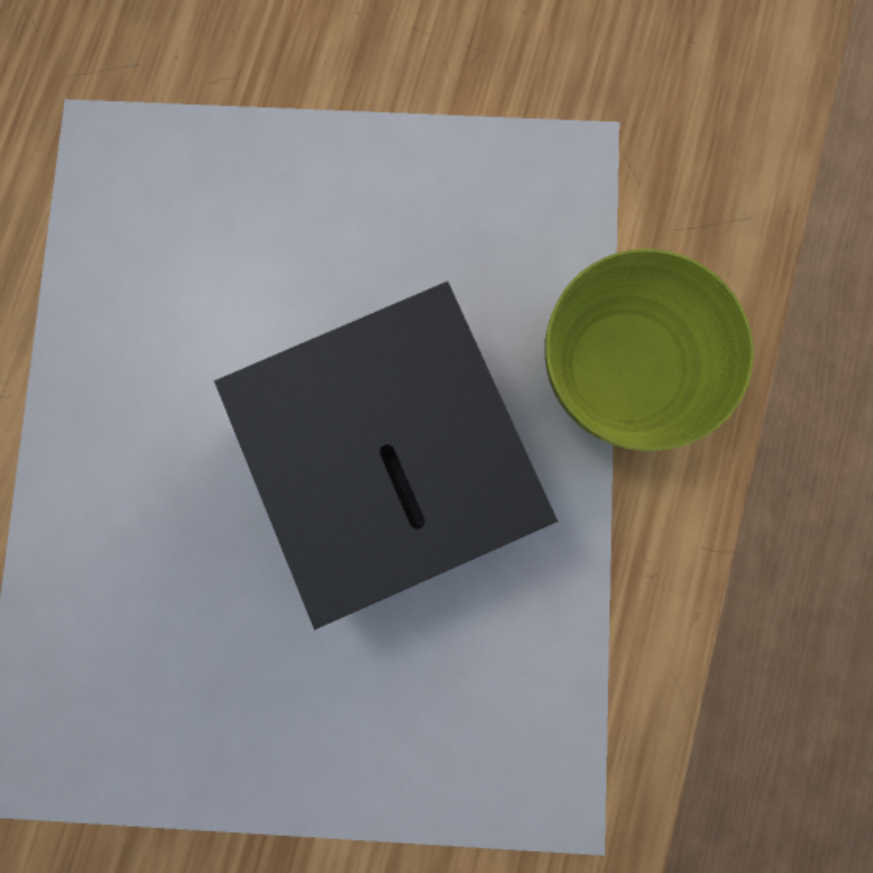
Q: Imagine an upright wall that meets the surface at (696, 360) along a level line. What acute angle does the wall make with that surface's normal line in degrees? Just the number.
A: 48
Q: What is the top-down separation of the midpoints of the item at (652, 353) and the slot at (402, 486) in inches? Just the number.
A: 5
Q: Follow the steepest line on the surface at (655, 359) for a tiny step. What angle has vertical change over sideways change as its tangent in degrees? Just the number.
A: 0
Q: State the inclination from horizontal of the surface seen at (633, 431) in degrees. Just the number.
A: 50
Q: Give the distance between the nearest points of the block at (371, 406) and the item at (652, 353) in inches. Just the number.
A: 1
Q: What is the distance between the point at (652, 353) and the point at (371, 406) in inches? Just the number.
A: 5
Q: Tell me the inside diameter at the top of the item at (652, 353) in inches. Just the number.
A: 3
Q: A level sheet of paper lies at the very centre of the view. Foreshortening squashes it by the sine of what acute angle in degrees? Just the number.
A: 83
